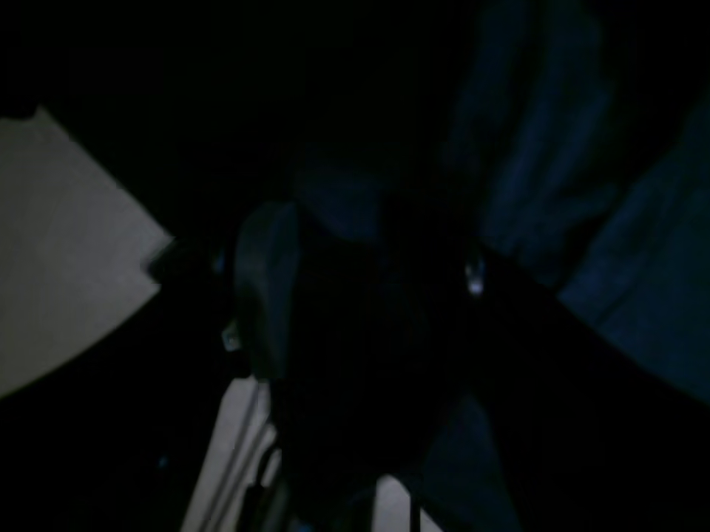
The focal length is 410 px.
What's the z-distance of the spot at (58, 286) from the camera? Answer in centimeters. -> 106.5 cm
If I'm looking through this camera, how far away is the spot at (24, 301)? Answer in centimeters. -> 109.4 cm
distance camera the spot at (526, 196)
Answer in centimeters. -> 14.0 cm
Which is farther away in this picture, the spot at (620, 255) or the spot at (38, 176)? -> The spot at (38, 176)
